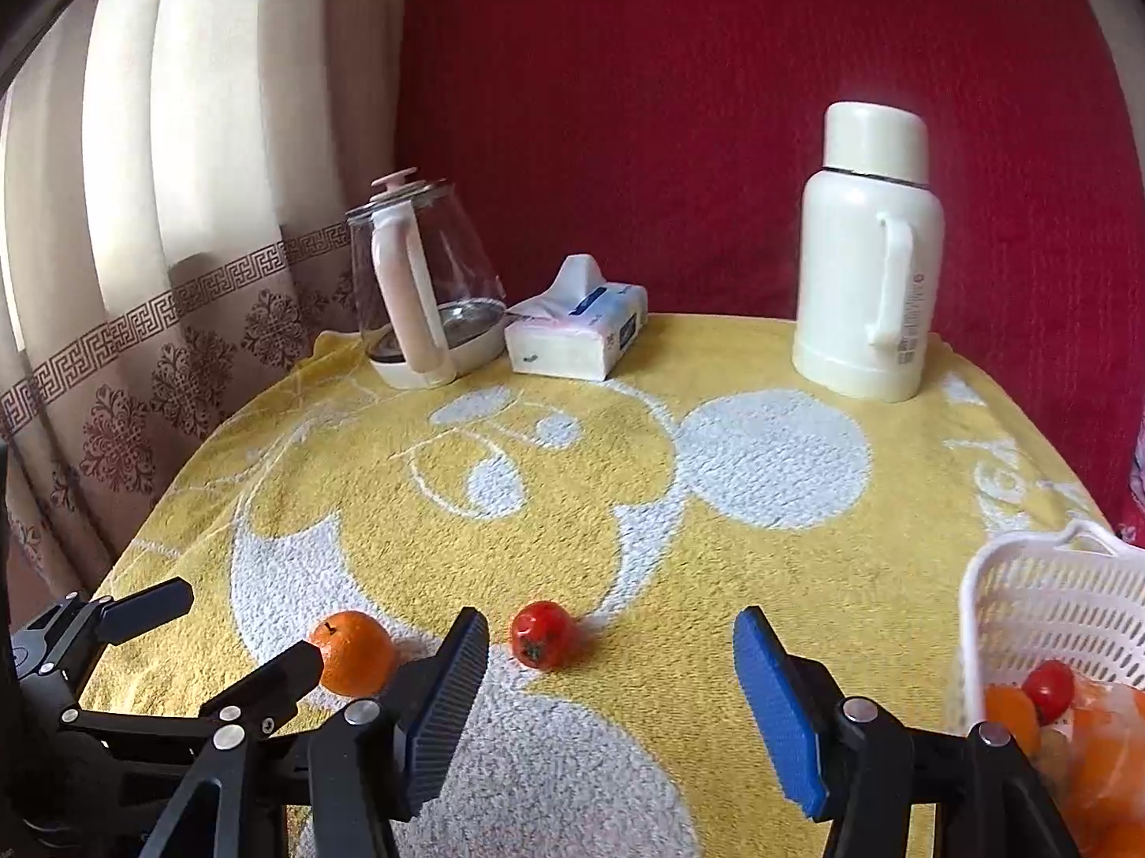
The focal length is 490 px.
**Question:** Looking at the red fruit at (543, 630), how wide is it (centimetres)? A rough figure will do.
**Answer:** Roughly 3 centimetres.

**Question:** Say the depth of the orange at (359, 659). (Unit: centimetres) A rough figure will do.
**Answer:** Roughly 18 centimetres.

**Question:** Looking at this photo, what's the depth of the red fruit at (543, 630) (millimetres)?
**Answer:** Roughly 188 millimetres.

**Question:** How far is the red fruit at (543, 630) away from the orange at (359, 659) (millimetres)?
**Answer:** Roughly 80 millimetres.

